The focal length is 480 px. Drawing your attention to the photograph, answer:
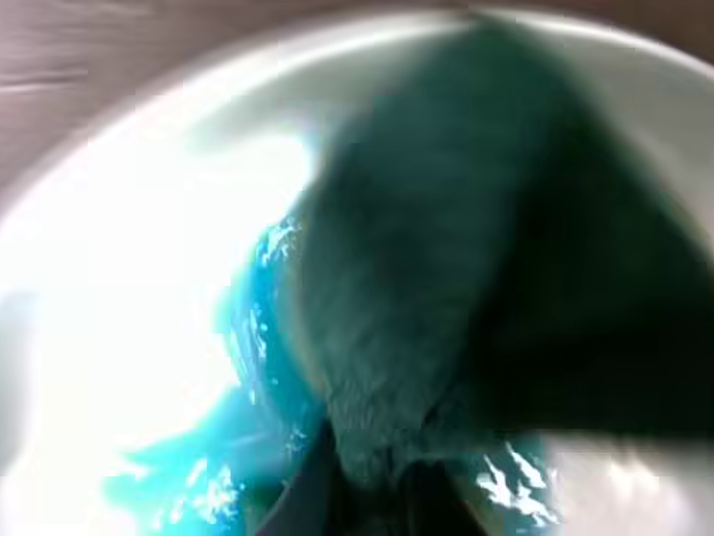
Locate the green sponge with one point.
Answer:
(494, 255)

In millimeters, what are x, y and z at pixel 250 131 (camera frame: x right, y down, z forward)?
(-18, -23, 83)

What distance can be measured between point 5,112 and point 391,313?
0.07 metres

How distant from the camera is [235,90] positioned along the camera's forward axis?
8.0 centimetres

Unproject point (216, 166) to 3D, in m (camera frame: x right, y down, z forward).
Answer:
(-0.024, -0.018, 0.084)

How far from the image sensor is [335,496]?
72mm

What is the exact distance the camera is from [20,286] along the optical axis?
84 mm

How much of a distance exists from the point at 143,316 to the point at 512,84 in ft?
0.28

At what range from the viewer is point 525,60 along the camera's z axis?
94 millimetres

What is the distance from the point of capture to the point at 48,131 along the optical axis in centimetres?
7.9

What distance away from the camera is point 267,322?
0.09m

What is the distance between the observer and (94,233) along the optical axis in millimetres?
84

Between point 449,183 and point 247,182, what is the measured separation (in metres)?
0.04

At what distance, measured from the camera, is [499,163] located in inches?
3.90
